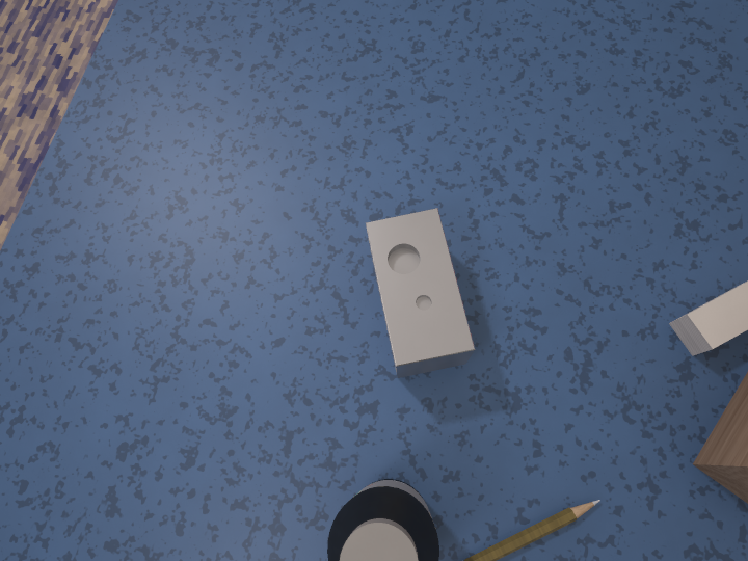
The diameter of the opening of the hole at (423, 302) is 9 mm.
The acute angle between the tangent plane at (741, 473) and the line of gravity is 0°.
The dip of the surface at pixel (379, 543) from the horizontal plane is 0°.
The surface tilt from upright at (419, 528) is 25°.
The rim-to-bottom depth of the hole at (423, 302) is 4 mm.
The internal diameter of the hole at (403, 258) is 20 mm.
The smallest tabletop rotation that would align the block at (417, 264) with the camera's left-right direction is 79°.
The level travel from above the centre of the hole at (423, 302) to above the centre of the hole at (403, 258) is 30 mm.
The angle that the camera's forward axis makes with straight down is 18°.
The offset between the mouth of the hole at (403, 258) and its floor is 7 mm.
